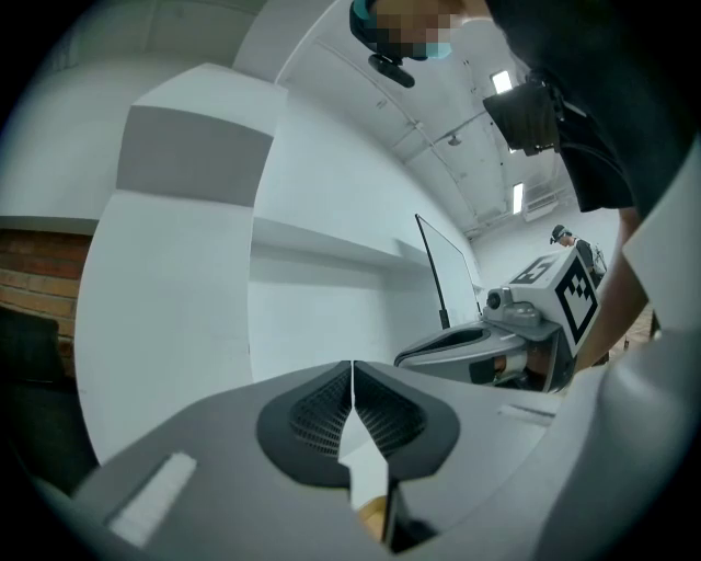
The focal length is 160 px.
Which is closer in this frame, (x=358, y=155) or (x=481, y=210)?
(x=358, y=155)

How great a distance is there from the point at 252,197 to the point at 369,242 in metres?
0.518

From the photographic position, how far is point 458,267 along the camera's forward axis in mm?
1250

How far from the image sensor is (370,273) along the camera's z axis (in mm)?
937

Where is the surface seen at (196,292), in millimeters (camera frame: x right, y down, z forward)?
(-312, 26, 266)

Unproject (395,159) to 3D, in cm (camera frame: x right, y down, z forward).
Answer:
(56.4, -145.7, 170.4)

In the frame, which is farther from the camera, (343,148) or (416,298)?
(416,298)

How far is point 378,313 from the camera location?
2.901 feet

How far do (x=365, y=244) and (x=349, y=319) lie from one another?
13.66 inches

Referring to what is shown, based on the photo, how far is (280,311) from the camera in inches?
21.87

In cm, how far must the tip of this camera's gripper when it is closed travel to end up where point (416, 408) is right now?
6.0

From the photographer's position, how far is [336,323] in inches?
27.33

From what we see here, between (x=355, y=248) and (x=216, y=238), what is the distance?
20.99 inches

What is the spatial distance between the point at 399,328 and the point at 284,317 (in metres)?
0.699

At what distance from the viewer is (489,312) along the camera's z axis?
145mm

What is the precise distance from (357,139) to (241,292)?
1533 millimetres

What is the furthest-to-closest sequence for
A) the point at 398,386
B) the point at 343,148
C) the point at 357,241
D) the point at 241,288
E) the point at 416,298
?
1. the point at 416,298
2. the point at 343,148
3. the point at 357,241
4. the point at 241,288
5. the point at 398,386

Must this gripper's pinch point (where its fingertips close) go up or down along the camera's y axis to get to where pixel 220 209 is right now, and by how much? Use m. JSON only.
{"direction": "up", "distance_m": 0.231}

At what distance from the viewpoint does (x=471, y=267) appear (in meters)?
2.976

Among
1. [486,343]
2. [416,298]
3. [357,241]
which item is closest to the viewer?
[486,343]

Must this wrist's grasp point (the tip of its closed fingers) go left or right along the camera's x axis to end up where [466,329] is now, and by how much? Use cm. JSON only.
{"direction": "right", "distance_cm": 11.6}

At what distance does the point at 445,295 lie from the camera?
2.610 feet

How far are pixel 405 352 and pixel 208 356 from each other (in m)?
0.352

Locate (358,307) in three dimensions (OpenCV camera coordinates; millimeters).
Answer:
(46, 138, 804)

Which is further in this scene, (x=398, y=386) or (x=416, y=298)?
(x=416, y=298)

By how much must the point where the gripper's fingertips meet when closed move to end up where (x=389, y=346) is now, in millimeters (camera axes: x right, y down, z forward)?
(214, 322, 757)

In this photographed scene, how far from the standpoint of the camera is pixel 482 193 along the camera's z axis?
2.496 m
